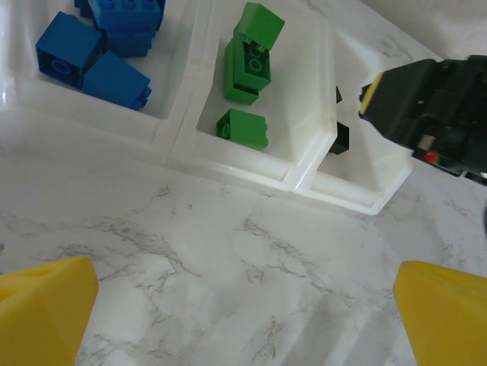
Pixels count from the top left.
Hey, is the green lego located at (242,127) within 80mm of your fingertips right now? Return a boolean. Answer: false
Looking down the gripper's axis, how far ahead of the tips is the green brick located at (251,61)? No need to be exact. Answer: 24cm
